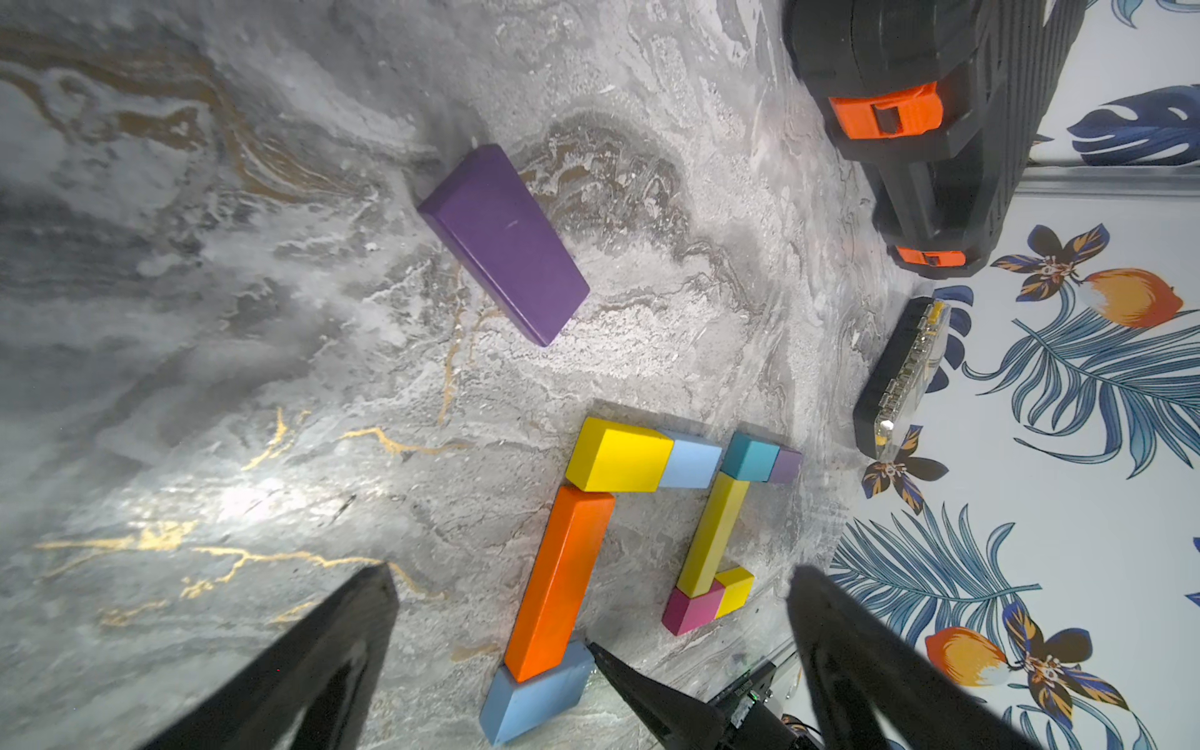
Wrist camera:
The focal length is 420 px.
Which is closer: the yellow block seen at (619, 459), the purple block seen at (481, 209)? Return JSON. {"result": "purple block"}
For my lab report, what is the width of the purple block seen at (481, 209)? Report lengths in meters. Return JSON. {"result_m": 0.030}
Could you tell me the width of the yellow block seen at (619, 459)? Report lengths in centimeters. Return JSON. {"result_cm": 3.2}
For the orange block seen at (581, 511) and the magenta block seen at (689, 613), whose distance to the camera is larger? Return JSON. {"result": "magenta block"}
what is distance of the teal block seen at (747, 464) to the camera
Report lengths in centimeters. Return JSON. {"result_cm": 31.1}
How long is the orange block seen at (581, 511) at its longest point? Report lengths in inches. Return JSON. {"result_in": 3.8}
